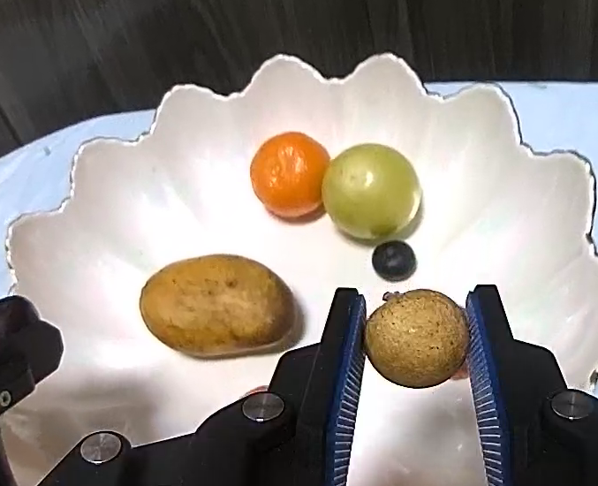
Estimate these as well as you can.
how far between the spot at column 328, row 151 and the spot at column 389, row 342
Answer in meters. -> 0.206
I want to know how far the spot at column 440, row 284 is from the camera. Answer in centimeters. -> 25.6
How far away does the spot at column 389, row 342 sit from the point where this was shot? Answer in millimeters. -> 105
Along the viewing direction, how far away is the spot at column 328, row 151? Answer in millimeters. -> 298
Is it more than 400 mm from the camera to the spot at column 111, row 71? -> yes
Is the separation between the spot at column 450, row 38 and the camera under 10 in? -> no
